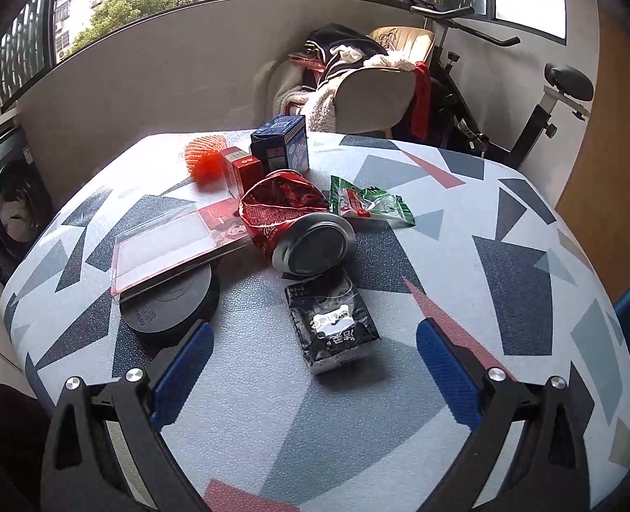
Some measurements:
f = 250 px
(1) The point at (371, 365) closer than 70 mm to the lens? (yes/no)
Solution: No
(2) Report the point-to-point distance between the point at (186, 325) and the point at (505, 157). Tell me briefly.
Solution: About 1043 mm apart.
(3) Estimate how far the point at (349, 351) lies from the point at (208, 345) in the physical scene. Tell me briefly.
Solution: Approximately 81 mm.
